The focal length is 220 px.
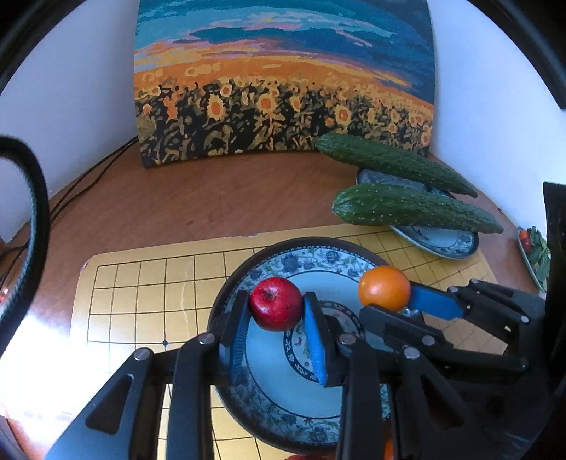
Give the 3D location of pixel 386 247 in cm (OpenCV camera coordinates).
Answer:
(10.5, 0.6, 18.4)

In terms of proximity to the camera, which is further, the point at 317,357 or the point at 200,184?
the point at 200,184

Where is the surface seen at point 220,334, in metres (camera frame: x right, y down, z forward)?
(-0.022, 0.038, 0.082)

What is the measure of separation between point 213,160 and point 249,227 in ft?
0.40

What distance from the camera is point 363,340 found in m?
0.07

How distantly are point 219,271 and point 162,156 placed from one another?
0.18 m

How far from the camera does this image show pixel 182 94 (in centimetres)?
19.5

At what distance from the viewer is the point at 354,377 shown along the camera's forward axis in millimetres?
58

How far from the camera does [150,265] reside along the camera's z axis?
152 millimetres

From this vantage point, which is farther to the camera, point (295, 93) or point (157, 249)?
point (295, 93)

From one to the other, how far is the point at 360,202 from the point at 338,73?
0.21 meters

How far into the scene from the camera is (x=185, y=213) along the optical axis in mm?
194

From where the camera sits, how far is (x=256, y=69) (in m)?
0.20

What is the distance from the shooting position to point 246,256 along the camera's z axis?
0.17 meters

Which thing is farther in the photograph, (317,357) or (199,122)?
(199,122)

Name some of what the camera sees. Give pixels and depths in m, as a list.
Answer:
- blue-patterned plate (294, 407): 0.098 m
- yellow grid mat (142, 301): 0.133 m
- red apple (276, 303): 0.106 m

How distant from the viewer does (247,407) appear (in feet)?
0.30

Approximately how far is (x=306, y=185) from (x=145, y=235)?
17.4cm
